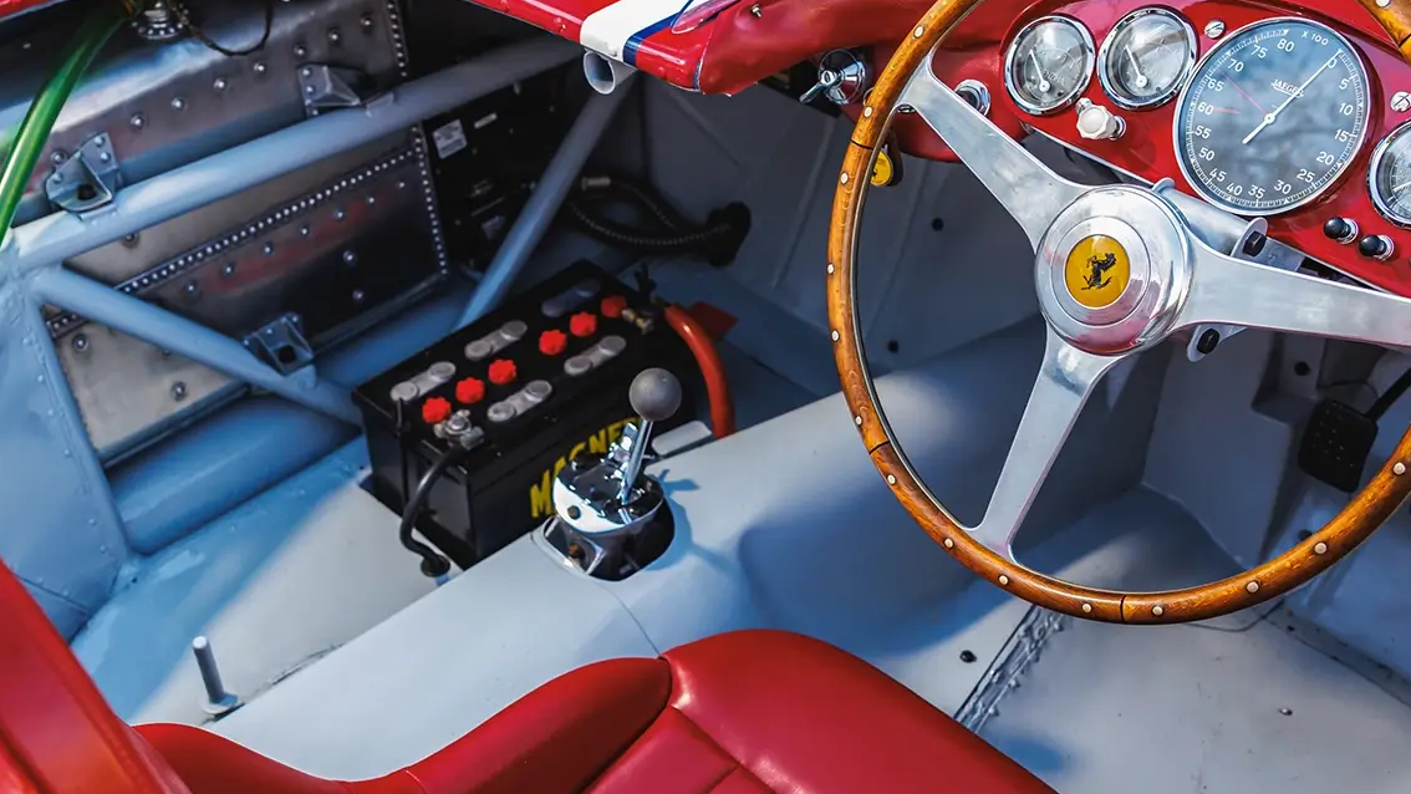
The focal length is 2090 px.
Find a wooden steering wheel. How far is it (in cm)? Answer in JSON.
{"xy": [1164, 269], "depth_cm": 105.6}
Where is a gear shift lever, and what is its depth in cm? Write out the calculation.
Position in the image: (615, 493)
Endpoints: (582, 575), (666, 371)
Apparent span = √((666 - 582)² + (575 - 371)²) = 221 px
True span ≈ 15.0 cm
Depth = focal length · true span / apparent span = 2090 · 15.0 / 221 = 141.9 cm
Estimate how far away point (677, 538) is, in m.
1.449
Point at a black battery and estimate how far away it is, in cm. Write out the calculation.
Position in the image: (513, 406)
Endpoints: (383, 503), (656, 303)
Apparent span = √((656 - 383)² + (503 - 303)²) = 338 px
True span ≈ 25.6 cm
Depth = focal length · true span / apparent span = 2090 · 25.6 / 338 = 158.3 cm
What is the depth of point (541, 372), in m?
1.597
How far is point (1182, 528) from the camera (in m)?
1.586
